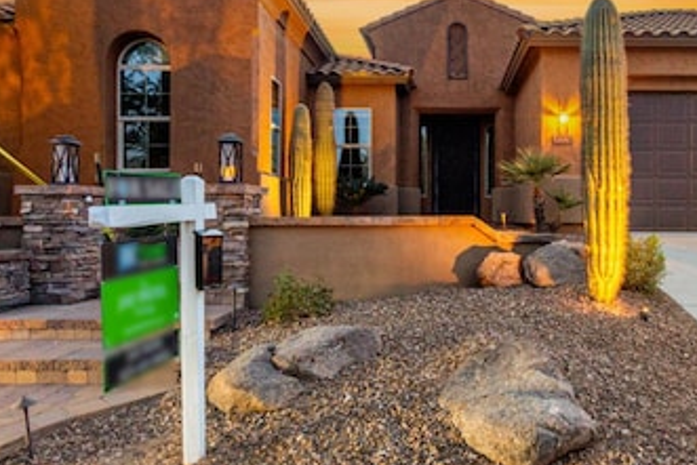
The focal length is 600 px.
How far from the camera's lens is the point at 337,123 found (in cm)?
1501

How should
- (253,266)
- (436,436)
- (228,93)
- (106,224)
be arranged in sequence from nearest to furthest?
(106,224), (436,436), (253,266), (228,93)

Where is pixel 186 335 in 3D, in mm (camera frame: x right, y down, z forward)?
(-886, 565, 3627)

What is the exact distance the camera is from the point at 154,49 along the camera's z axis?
10.8 metres

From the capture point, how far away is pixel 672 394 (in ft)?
12.9

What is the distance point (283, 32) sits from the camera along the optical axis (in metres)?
12.1

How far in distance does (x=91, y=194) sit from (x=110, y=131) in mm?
3245

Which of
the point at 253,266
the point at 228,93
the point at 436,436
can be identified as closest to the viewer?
the point at 436,436

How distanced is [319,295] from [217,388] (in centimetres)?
263

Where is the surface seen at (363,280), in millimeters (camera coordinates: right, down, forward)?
(233, 588, 7687)

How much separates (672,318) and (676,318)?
0.17 feet

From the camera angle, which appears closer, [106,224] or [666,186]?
[106,224]

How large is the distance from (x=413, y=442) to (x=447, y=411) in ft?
1.08

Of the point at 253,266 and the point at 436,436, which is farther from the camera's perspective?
the point at 253,266

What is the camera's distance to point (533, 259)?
6.78 meters

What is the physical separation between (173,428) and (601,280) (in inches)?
160

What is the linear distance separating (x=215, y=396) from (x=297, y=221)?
3.56 m

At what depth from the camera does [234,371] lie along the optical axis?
179 inches

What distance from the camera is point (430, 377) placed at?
4237 mm

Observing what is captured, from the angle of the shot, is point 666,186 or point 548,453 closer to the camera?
point 548,453

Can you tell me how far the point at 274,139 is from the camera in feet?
39.7

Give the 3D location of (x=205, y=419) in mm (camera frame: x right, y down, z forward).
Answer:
(-838, 1124, 3955)

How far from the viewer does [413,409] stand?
3871 mm
